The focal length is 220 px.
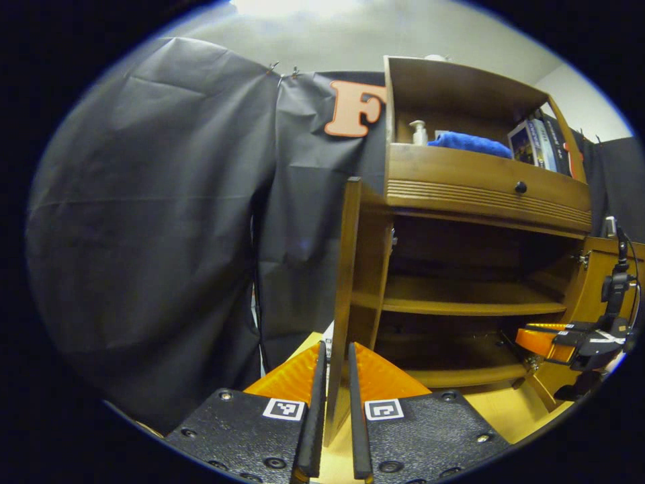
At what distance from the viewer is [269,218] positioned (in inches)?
26.85

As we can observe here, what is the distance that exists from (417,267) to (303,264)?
398 mm

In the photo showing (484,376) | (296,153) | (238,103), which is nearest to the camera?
(484,376)

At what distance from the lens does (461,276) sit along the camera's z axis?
2.051ft

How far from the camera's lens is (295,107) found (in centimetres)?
69.4

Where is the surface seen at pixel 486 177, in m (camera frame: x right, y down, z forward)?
(0.310, -0.143, 0.306)

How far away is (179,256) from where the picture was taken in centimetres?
41.6

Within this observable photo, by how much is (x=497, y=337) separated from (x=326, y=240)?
816 mm

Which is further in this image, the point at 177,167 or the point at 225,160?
the point at 225,160

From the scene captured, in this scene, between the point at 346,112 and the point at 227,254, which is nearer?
the point at 227,254

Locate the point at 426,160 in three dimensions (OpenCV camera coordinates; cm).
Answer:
(19.5, -17.8, 34.7)

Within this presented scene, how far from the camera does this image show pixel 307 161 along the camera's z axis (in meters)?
0.707

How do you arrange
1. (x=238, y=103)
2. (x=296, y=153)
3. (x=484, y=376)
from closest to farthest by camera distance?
(x=484, y=376) < (x=238, y=103) < (x=296, y=153)

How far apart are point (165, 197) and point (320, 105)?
0.699 m

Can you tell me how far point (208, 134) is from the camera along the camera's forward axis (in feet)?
1.505

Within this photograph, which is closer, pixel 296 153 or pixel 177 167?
pixel 177 167

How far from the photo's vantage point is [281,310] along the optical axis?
0.737m

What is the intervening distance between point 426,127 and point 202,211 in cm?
81.5

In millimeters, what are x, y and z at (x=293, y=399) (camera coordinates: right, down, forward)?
(-15, 79, 70)

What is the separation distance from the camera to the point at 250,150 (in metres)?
0.578

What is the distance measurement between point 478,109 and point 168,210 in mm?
1043

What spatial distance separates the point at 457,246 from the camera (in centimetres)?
62.5

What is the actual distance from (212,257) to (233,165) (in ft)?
0.940
